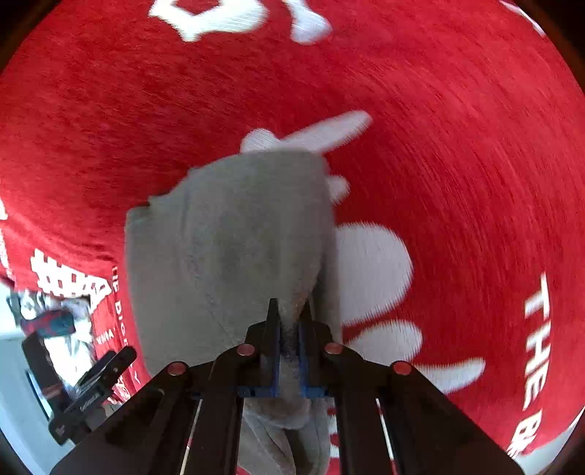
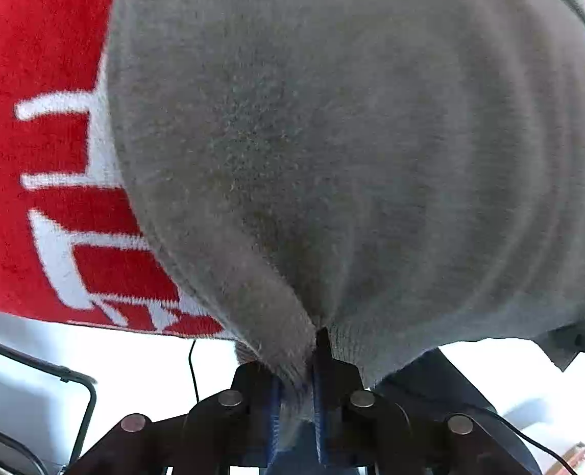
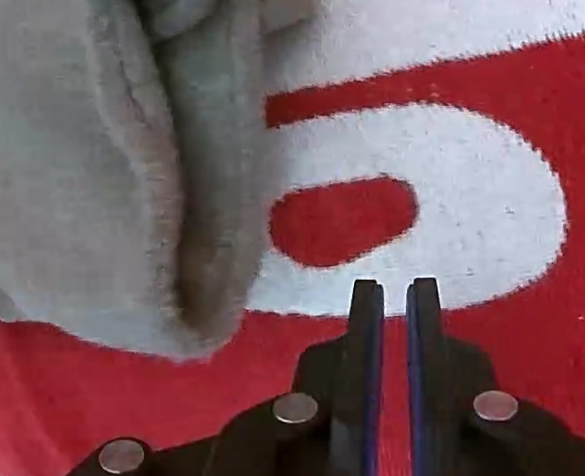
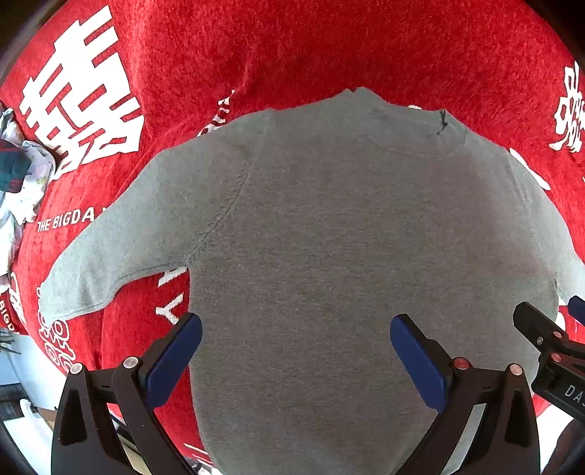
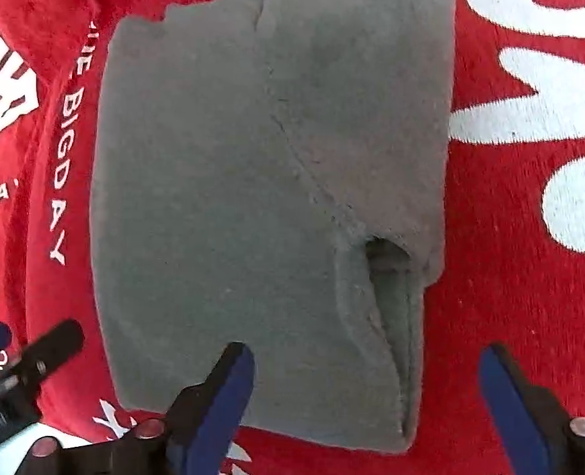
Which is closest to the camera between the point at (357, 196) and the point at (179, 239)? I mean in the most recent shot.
point at (357, 196)
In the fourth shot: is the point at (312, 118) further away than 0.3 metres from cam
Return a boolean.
False
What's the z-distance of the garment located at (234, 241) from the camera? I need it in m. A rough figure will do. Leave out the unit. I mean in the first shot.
0.15
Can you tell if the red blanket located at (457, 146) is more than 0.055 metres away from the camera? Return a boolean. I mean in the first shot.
True
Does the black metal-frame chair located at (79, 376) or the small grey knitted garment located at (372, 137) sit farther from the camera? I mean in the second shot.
black metal-frame chair
